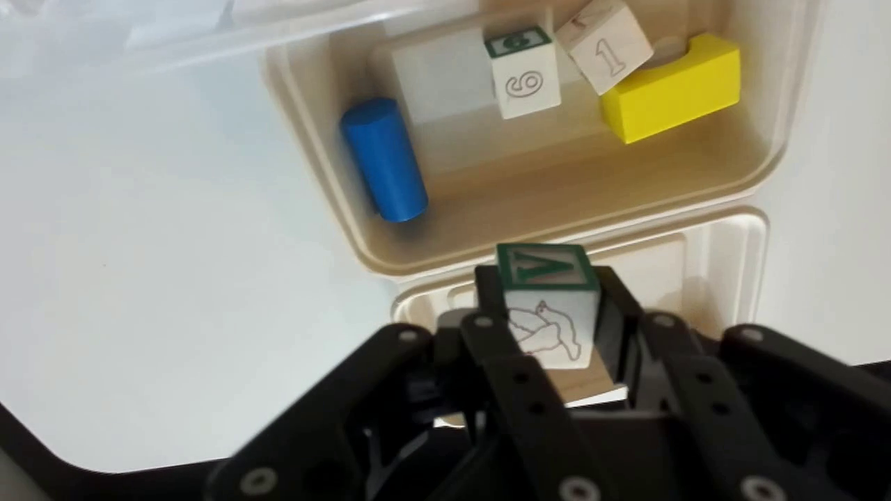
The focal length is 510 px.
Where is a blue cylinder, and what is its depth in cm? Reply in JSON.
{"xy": [372, 126], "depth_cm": 24.0}
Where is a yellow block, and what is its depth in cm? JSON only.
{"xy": [666, 94], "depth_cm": 23.3}
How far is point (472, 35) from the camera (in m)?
0.25
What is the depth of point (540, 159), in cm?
28.9
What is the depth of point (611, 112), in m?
0.25
